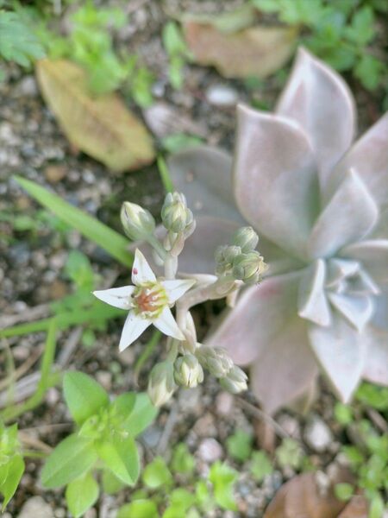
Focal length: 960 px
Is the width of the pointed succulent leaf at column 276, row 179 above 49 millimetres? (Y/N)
N.
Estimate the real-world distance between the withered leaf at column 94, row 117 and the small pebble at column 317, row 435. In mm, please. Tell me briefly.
123 millimetres
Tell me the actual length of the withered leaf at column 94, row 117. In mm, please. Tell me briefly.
Best guess, 48 millimetres.
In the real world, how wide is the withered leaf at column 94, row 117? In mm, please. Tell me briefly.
roughly 22 millimetres
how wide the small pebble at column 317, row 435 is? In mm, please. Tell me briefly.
8 millimetres
